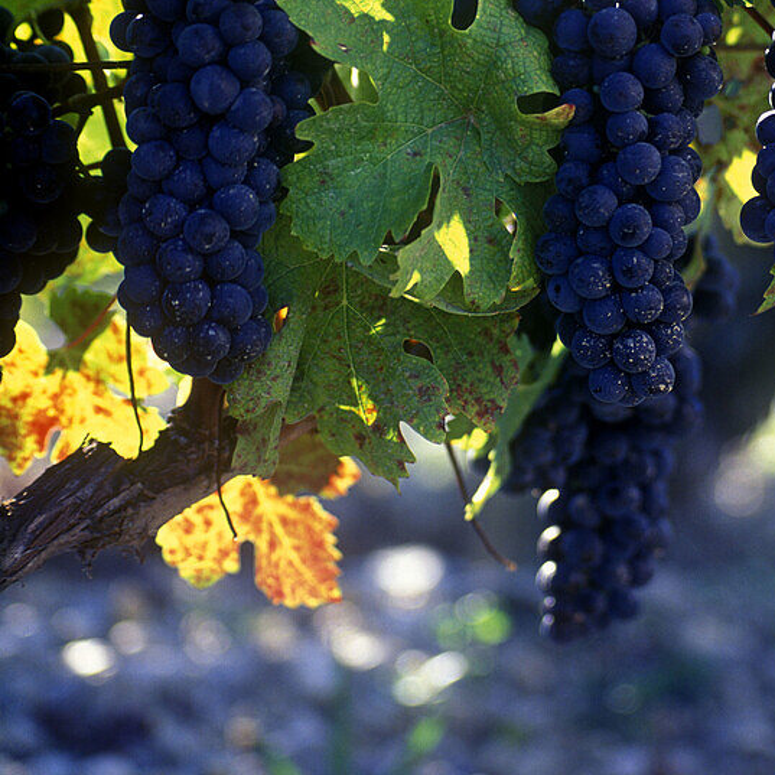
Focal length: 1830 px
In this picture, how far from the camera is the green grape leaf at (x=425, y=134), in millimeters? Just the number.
546

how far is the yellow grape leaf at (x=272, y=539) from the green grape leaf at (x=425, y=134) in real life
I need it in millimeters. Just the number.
205

